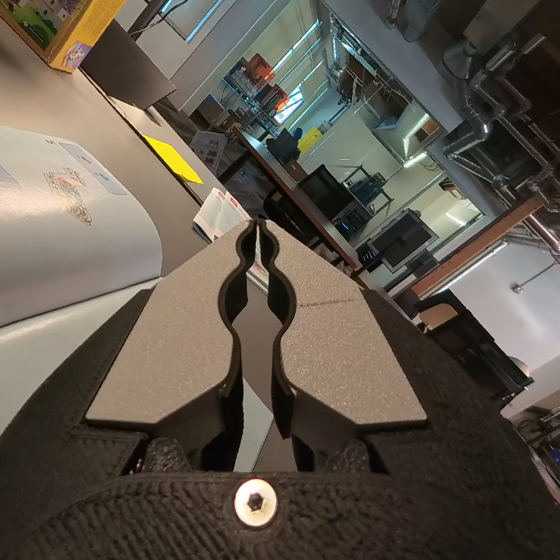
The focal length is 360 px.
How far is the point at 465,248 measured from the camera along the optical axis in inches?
192.00

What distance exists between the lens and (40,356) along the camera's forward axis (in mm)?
144

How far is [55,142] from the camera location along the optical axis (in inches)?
8.86

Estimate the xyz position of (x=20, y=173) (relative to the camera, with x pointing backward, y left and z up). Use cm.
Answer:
(-17.4, 13.5, 5.6)

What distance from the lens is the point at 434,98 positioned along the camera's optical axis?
4.56 metres

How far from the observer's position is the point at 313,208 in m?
2.51

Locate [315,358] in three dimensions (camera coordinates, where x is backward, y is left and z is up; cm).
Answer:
(-7.9, -0.7, -1.6)

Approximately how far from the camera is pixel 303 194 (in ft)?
9.00

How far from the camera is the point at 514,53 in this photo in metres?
3.35

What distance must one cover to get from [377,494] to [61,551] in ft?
0.14

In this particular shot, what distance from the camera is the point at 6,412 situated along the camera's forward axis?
12.2 cm

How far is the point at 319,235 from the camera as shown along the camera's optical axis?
118.71 inches

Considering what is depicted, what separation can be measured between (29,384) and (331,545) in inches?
5.19

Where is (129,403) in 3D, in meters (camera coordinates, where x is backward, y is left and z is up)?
(-0.068, 0.029, -0.023)

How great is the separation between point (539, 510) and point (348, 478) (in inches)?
1.12
